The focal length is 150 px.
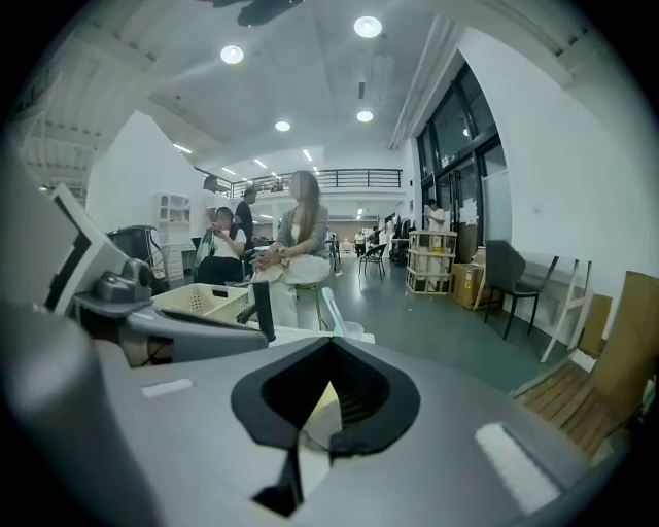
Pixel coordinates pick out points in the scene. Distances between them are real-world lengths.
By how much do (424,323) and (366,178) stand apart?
567.3 cm

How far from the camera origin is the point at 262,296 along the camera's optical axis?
1.218ft

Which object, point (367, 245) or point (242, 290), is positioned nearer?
point (242, 290)

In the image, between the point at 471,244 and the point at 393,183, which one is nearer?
the point at 471,244

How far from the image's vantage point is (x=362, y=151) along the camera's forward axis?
524.3cm

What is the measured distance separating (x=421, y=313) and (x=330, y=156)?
20.578 ft

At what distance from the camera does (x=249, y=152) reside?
5.09 meters

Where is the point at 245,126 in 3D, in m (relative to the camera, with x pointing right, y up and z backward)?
(-3.088, 4.808, -4.050)

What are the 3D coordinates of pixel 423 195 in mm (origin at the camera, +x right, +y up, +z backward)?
(2849, 2058, -4229)

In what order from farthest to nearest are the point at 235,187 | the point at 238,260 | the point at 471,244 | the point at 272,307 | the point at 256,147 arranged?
1. the point at 235,187
2. the point at 256,147
3. the point at 471,244
4. the point at 238,260
5. the point at 272,307

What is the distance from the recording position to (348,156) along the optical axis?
5.39 meters

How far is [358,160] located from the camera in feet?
17.58

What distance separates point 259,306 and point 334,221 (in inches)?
239.62

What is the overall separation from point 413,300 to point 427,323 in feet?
1.92

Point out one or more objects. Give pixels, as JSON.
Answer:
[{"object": "yellow towel", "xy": [324, 400]}]

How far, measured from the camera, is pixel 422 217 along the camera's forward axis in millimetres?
4372

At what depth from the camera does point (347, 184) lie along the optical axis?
5699 millimetres

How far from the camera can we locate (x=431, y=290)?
1.95 metres
